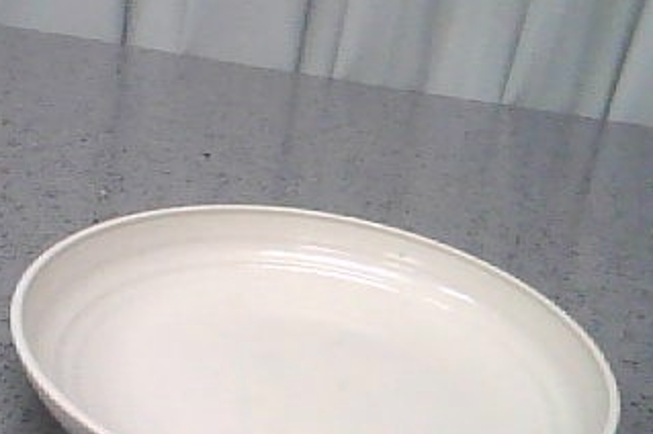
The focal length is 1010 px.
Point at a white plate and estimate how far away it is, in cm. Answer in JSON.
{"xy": [312, 349], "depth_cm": 36.1}
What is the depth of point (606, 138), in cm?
73.4
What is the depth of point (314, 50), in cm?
76.1
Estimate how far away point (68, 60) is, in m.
0.683
